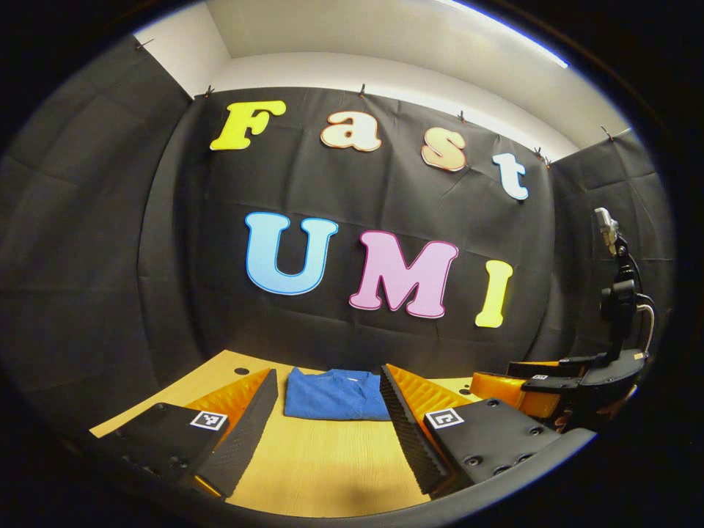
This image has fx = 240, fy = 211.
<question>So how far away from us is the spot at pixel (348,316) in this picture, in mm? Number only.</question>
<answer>813</answer>
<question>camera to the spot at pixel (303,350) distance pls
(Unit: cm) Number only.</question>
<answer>82.6</answer>
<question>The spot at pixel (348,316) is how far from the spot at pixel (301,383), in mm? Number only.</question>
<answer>314</answer>
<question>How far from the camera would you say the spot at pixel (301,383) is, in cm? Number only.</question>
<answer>67.1</answer>
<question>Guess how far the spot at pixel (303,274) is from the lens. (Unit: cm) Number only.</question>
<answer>79.5</answer>
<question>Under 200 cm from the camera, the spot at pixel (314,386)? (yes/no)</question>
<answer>Yes.</answer>
